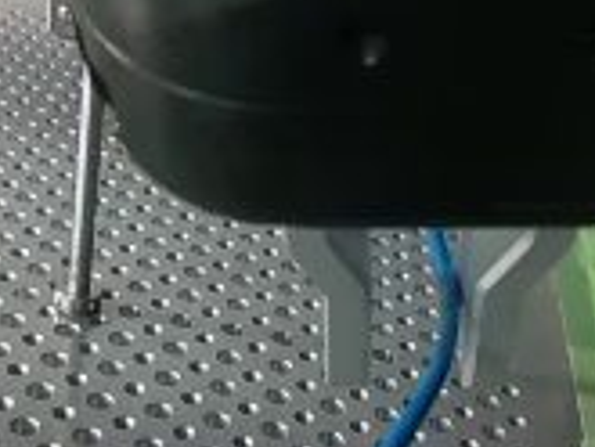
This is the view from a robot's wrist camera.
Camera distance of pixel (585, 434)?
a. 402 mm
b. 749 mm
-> a
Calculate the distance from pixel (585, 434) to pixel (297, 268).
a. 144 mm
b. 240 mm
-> a
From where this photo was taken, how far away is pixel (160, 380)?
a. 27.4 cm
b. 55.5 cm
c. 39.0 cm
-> c
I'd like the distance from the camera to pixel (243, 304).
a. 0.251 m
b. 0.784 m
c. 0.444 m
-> c
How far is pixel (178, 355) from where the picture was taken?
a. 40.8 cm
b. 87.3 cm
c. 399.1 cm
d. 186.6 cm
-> a
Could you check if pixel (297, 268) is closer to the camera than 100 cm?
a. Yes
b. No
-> a
